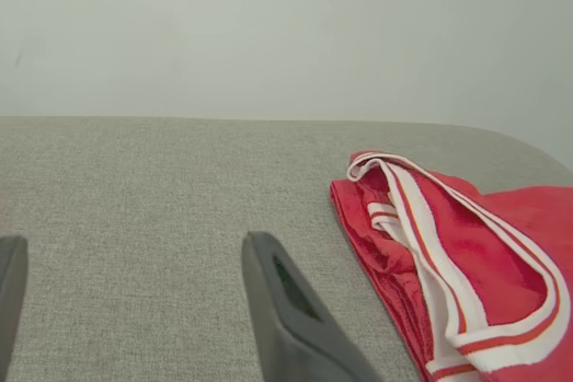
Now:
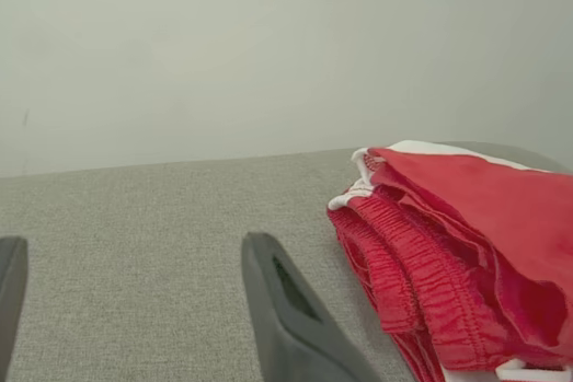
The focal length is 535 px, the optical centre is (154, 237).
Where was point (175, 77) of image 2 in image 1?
[177, 33]
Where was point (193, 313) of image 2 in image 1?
[181, 254]
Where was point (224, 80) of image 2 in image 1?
[225, 42]
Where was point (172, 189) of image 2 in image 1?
[167, 139]
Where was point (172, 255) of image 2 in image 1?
[163, 199]
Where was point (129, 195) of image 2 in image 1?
[123, 140]
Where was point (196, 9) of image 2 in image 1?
out of view
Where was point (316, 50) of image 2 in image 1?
[321, 21]
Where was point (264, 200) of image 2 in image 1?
[259, 157]
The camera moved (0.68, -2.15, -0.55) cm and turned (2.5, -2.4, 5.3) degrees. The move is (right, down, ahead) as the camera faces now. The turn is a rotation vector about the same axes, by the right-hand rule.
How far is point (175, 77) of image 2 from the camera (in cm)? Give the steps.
Same point in image 1: (177, 33)
Lens distortion: small
Without the rotation = (177, 33) rotated by (-2.5, 2.4, -5.3) degrees = (181, 57)
Disparity in y = 57 - 77 = -20 px
Pixels from centre = 57 - 237 = -180 px
Depth = (focal length · move down - pixels from centre · move ahead) / disparity = (535 · (-2.15) - (-180) · (-0.55)) / (-20) = (-1150.25 - 99) / (-20) = -1249.25 / (-20) = 62.5 cm
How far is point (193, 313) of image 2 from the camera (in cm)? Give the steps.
Same point in image 1: (181, 254)
Lens distortion: small
Without the rotation = (181, 254) rotated by (-2.5, 2.4, -5.3) degrees = (206, 274)
Disparity in y = 274 - 313 = -39 px
Pixels from centre = 274 - 237 = 37 px
Depth = (focal length · move down - pixels from centre · move ahead) / disparity = (535 · (-2.15) - 37 · (-0.55)) / (-39) = (-1150.25 - (-20.35)) / (-39) = -1129.9 / (-39) = 29.0 cm
